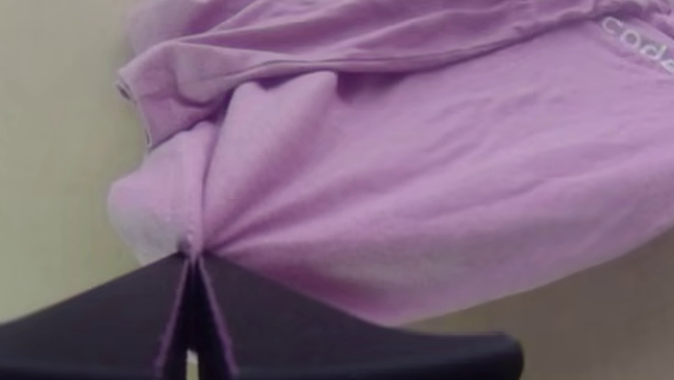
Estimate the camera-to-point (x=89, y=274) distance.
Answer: 22.3 cm
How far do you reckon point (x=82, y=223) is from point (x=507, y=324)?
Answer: 25.3 cm
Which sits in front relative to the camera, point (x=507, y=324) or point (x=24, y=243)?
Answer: point (x=24, y=243)
